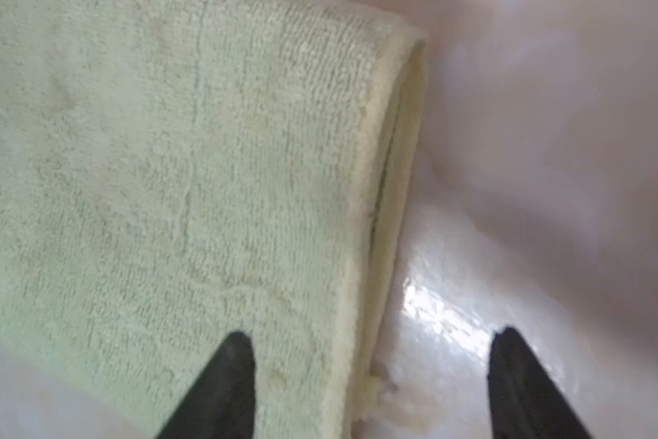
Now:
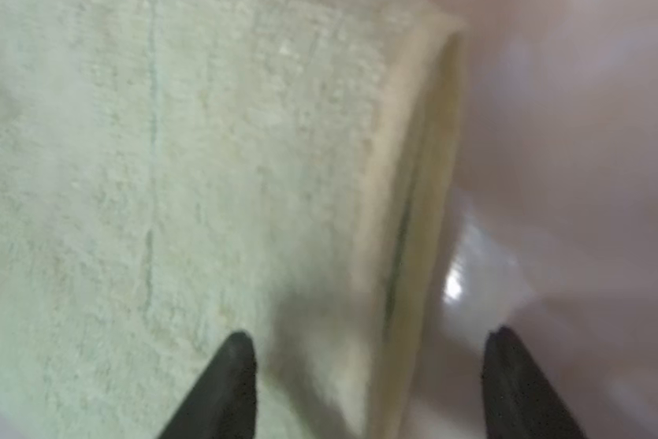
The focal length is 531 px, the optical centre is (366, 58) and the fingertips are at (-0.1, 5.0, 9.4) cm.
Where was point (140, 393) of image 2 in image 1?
[176, 323]
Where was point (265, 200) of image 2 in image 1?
[287, 156]
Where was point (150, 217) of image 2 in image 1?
[190, 181]
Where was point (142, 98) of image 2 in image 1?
[187, 88]
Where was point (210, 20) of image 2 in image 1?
[246, 29]
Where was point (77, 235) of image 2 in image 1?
[123, 200]
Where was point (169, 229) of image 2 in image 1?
[206, 188]
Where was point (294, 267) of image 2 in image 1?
[306, 205]
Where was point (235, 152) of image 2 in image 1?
[264, 123]
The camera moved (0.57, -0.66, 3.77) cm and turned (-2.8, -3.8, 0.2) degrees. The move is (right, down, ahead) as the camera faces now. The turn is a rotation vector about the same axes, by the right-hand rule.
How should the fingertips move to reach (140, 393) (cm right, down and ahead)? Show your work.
In image 1: (176, 323)
Lens distortion: small
Corrected for the turn = (176, 323) rotated by (2.8, 3.8, -0.2) degrees = (219, 287)
Shift in y = 287 - 393 = -106 px
Pixels from centre = 287 - 58 = 229 px
Depth = (focal length * move down - pixels from centre * move ahead) / shift = (531 * (-0.66) - 229 * 3.77) / (-106) = (-350.46 - 863.33) / (-106) = -1213.79 / (-106) = 11.5 cm
Right of the camera ~ -4.9 cm
Down from the camera ~ 6.9 cm
From the fingertips = (right, down, depth) - fingertips = (-4.9, 6.9, 11.5) - (-0.1, 5.0, 9.4) = (-4.8, 1.9, 2.1) cm
Between the fingers? no
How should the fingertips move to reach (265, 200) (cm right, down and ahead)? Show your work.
In image 1: (287, 156)
Lens distortion: small
Corrected for the turn = (287, 156) rotated by (2.8, 3.8, -0.2) degrees = (323, 129)
Shift in y = 129 - 200 = -71 px
Pixels from centre = 129 - 58 = 71 px
Depth = (focal length * move down - pixels from centre * move ahead) / shift = (531 * (-0.66) - 71 * 3.77) / (-71) = (-350.46 - 267.67) / (-71) = -618.13 / (-71) = 8.7 cm
Right of the camera = (x - centre x) * depth / focal length = (265 - 366) * 8.7 / 531 = -1.7 cm
Down from the camera = (y - centre y) * depth / focal length = (200 - 58) * 8.7 / 531 = 2.3 cm
From the fingertips = (right, down, depth) - fingertips = (-1.7, 2.3, 8.7) - (-0.1, 5.0, 9.4) = (-1.6, -2.7, -0.7) cm
Between the fingers? no
